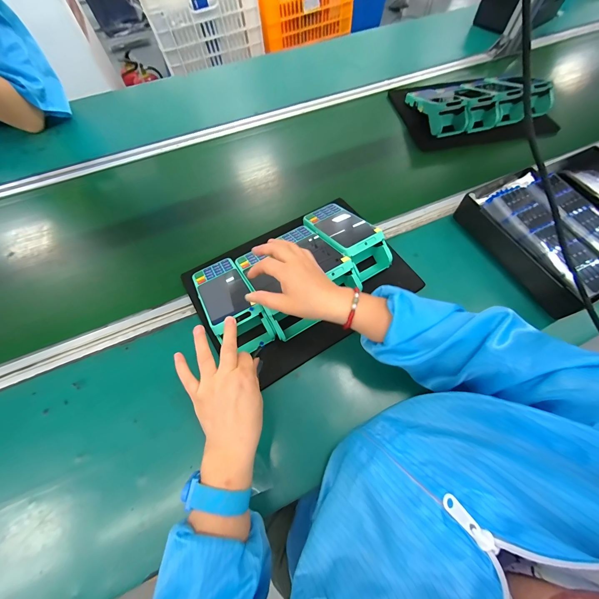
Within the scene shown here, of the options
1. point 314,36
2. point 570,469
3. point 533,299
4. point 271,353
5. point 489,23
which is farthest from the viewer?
point 314,36

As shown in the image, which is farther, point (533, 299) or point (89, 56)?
point (89, 56)

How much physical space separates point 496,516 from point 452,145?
2.395 feet

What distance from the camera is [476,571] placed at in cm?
16.0

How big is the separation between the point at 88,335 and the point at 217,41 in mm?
1399

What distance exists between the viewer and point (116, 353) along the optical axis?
41.9 centimetres

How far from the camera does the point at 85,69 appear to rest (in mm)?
1116

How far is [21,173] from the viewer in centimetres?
61.9

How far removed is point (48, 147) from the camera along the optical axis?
654mm

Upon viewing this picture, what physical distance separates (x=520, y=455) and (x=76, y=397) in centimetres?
52.2

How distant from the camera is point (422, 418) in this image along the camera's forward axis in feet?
0.857

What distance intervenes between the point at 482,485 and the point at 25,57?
1141 millimetres

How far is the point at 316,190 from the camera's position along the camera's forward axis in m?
0.825

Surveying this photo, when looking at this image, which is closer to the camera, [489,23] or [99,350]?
[99,350]

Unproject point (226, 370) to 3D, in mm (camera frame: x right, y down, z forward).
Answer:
(-86, 84, 320)

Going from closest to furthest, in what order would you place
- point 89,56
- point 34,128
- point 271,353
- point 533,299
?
point 271,353 < point 533,299 < point 34,128 < point 89,56

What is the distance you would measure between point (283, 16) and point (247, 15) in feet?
0.838

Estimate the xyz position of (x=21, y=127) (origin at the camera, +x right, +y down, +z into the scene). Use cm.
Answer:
(-68.4, -42.3, 66.5)

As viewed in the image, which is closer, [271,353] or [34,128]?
[271,353]

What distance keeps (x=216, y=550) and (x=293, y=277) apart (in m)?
0.269

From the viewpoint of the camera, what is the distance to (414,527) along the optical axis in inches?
7.61

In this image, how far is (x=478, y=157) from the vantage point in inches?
25.55

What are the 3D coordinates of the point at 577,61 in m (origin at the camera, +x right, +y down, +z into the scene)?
(1.139, -0.977, 1.108)
